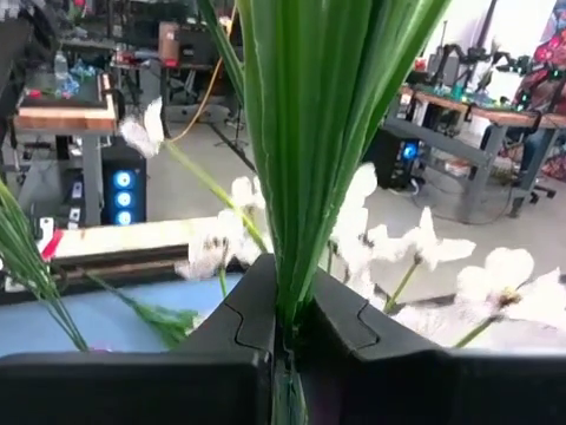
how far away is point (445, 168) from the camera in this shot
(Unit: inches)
roughly 128.8 in
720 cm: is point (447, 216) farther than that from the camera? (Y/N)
N
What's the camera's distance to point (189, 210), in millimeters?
roughly 2525 mm
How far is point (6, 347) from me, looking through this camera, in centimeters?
roughly 40.7 cm
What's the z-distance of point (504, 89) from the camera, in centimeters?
roughly 324.6 cm
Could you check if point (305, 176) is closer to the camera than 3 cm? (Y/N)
N
